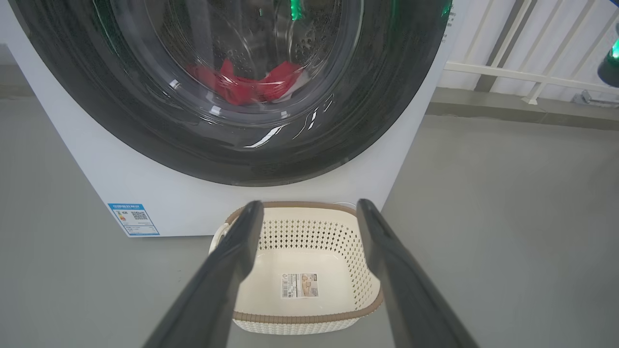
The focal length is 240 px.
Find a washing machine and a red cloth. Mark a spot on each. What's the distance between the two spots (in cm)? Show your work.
Washing machine: pixel (224, 103), depth ≈ 40.6 cm
Red cloth: pixel (243, 91), depth ≈ 40.7 cm
Offset in the image plane ≈ 4.0 cm
Depth offset = 40.7 - 40.6 = 0.1 cm
Total distance = sqrt(offset in the image plane^2 + depth offset^2) = sqrt(4.0^2 + 0.1^2) = 4.0 cm
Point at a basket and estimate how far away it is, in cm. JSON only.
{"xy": [310, 256], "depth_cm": 54.0}
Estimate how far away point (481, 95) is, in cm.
128.0
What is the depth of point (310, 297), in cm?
46.9
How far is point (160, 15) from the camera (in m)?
0.316
